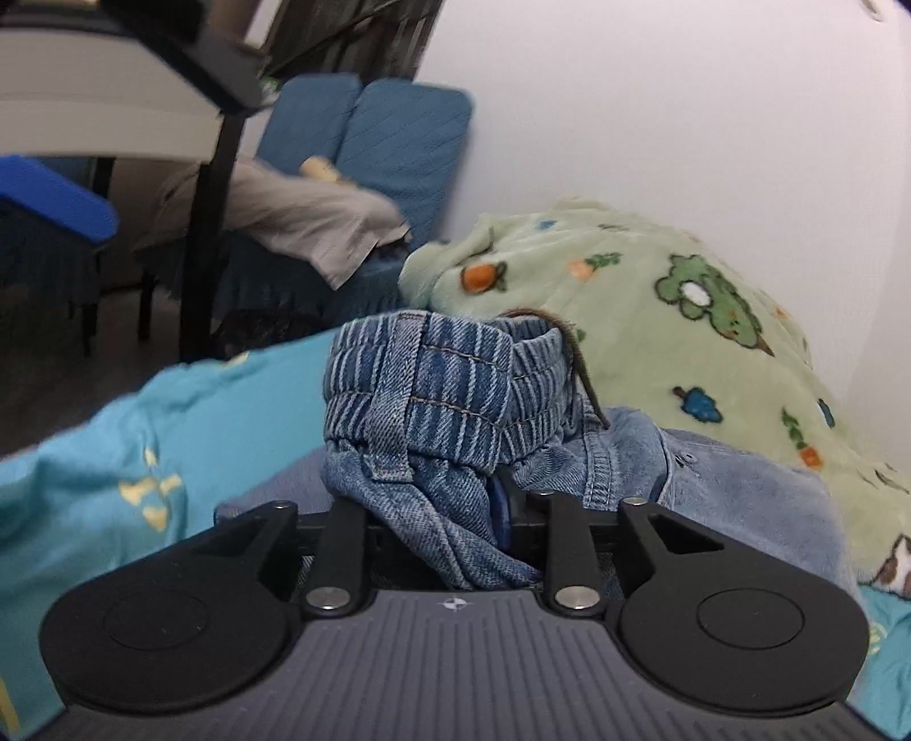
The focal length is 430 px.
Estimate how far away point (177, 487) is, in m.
0.170
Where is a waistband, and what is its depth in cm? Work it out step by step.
Pixel: (466, 392)
Opposite edges: (446, 316), (450, 460)
Size in pixels = sqrt((450 - 446)^2 + (460 - 316)^2) = 144 px
Actual size: about 3.8 cm
Depth = focal length * actual size / size in pixels = 430 * 3.8 / 144 = 11.3 cm
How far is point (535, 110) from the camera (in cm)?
92.8
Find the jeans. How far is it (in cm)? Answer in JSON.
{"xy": [431, 399], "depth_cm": 10.7}
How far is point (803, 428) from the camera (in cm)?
36.6
